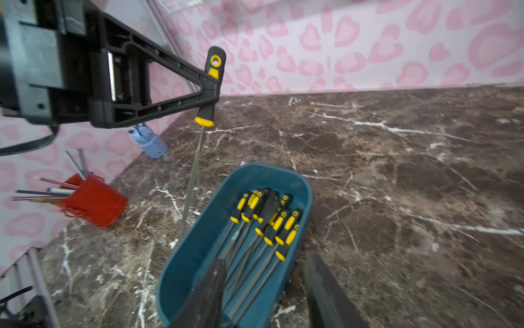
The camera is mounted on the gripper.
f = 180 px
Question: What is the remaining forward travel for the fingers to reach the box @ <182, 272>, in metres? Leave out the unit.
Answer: 0.121

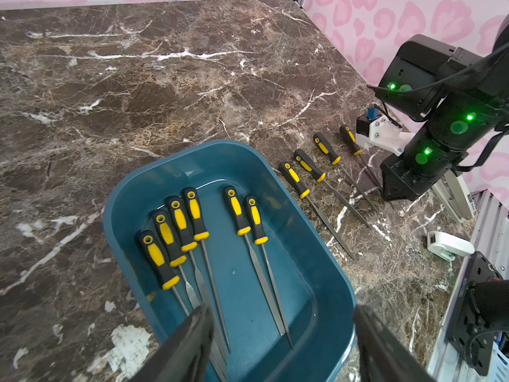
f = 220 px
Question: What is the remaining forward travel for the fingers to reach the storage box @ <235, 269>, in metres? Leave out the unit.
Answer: 0.130

